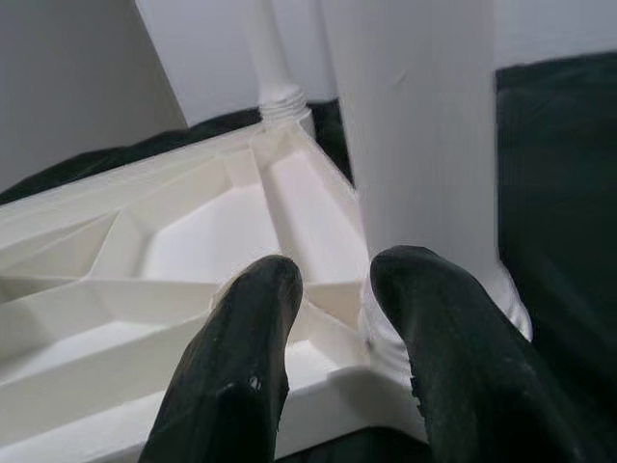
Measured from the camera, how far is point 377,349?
126mm

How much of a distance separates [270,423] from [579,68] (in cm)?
50.5

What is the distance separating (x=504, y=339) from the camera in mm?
61

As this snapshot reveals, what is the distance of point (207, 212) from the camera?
34.5 centimetres

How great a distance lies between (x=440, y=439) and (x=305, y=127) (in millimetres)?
372

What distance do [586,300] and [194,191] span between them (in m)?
0.308

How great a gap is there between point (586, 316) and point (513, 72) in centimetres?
37.7

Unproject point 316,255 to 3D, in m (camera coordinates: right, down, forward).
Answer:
(0.004, 0.018, 0.236)

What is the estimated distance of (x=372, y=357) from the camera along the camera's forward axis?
12.8 centimetres

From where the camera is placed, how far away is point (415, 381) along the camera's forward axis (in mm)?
76

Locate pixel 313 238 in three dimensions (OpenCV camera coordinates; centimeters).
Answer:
(0.3, 0.9, 25.5)

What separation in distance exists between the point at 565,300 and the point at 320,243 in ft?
0.436

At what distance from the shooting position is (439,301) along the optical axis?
71 mm

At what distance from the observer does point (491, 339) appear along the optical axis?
0.061 metres

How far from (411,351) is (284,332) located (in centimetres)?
2.6

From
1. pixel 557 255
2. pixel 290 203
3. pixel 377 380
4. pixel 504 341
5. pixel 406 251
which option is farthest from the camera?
pixel 290 203

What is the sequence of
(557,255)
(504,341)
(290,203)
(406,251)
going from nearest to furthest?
(504,341) → (406,251) → (557,255) → (290,203)

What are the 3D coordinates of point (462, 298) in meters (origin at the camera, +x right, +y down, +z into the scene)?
(0.027, 0.013, 0.069)

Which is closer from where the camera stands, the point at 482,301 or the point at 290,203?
the point at 482,301

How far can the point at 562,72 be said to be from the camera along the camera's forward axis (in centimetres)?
42.4

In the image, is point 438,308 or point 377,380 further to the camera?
point 377,380

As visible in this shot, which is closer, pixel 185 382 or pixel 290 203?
pixel 185 382

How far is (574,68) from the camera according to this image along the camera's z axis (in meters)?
0.421
